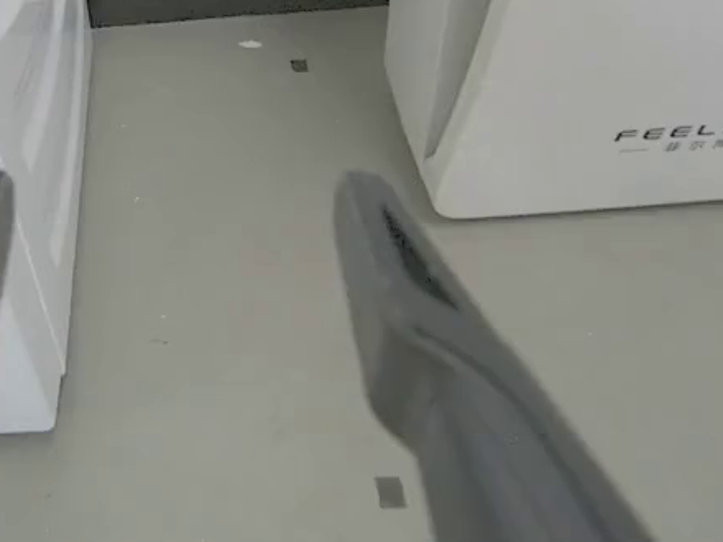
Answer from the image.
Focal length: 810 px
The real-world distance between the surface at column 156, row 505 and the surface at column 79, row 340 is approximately 143 millimeters.
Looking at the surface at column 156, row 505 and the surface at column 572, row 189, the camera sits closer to the surface at column 156, row 505.
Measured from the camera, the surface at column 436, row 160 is 665 millimeters away.
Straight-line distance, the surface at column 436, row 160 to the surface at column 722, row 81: 197 millimeters.
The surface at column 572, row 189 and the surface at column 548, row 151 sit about 58 millimeters from each other.
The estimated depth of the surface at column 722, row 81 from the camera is 609 millimeters.
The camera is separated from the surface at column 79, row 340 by 607 millimeters.
